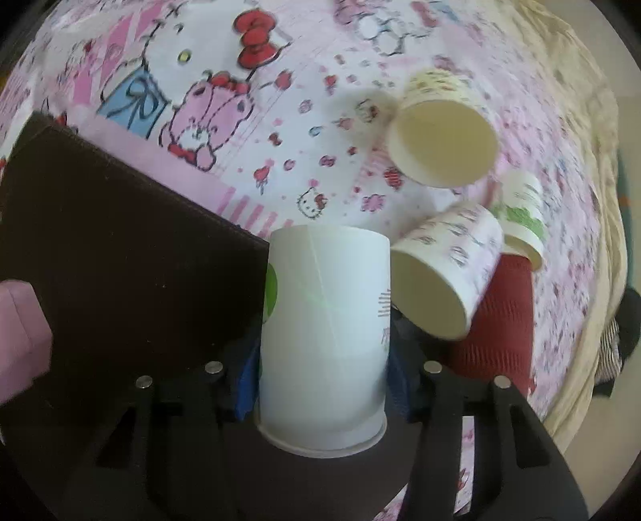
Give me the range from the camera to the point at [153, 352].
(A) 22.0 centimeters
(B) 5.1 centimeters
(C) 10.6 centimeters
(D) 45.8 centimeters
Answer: (C) 10.6 centimeters
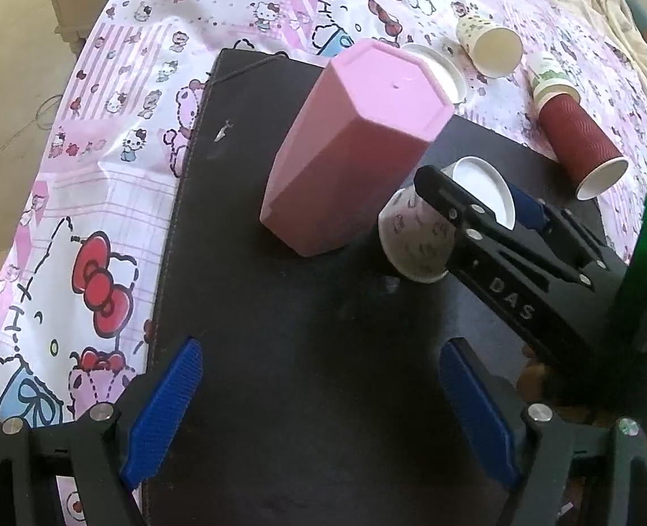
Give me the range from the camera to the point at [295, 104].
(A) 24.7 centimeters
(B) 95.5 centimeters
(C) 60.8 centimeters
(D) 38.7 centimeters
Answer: (A) 24.7 centimeters
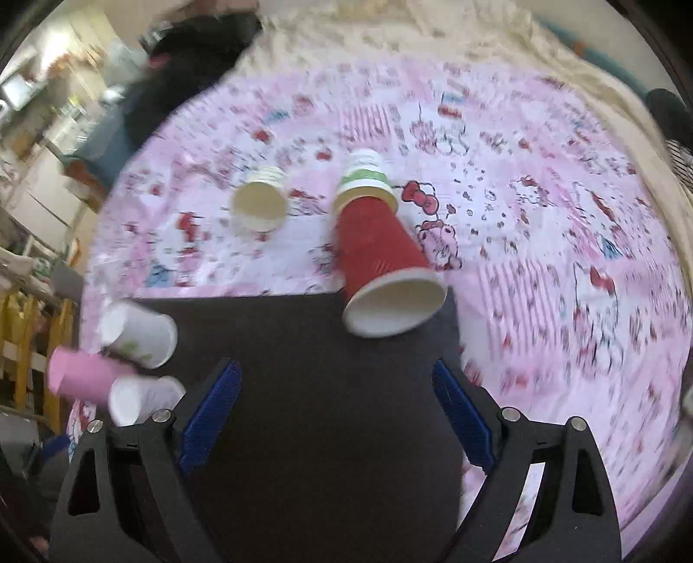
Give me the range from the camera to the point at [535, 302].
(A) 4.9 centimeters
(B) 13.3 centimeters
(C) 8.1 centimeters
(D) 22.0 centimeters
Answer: (D) 22.0 centimeters
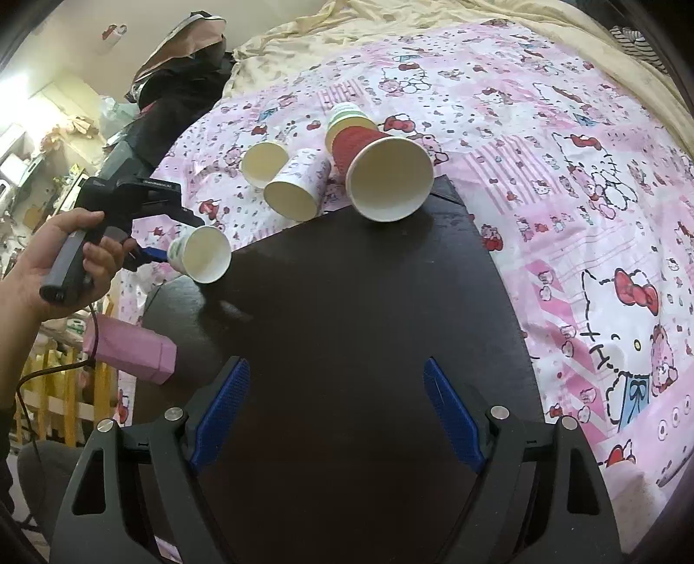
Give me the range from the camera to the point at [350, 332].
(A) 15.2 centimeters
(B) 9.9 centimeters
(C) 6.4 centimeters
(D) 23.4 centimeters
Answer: (D) 23.4 centimeters
